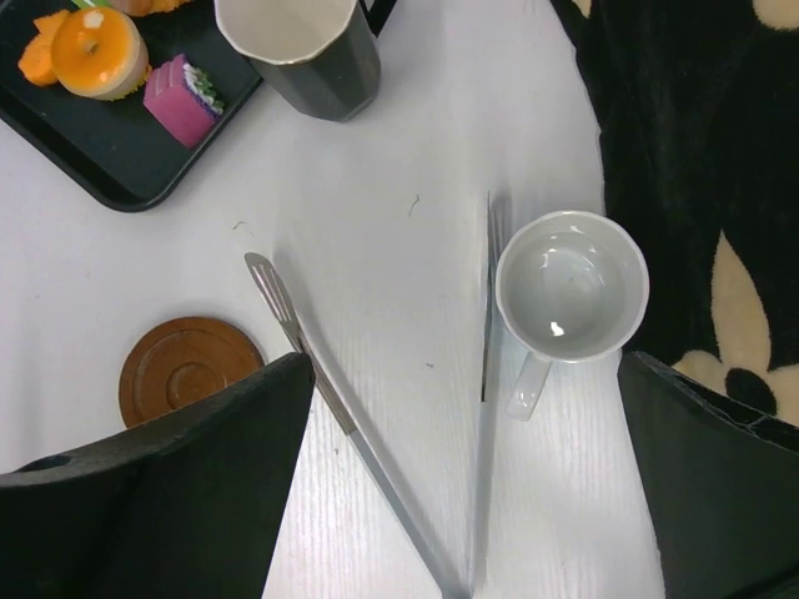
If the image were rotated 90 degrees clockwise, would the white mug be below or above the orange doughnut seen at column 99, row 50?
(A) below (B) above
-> (A) below
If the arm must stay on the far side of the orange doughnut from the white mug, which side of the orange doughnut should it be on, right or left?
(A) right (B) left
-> (B) left
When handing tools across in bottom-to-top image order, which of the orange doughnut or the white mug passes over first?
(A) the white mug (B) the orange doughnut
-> (A) the white mug
